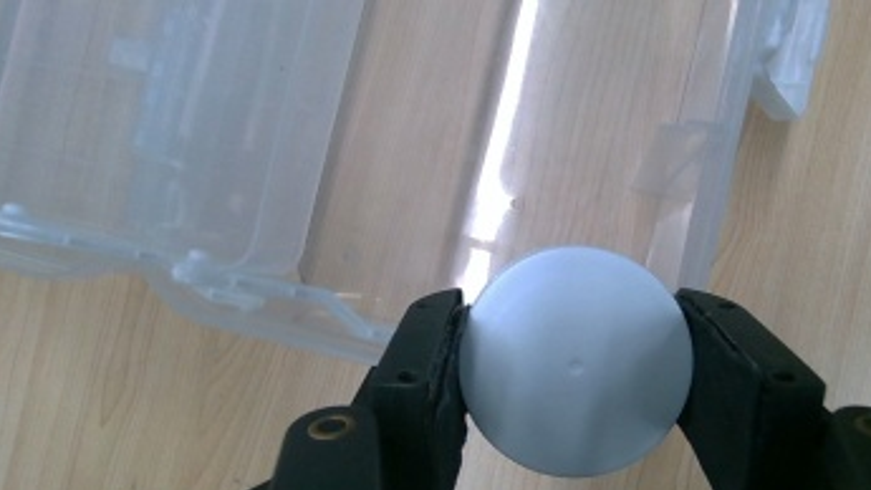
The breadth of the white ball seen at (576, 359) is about 4 centimetres.
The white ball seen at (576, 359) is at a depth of 8 centimetres.
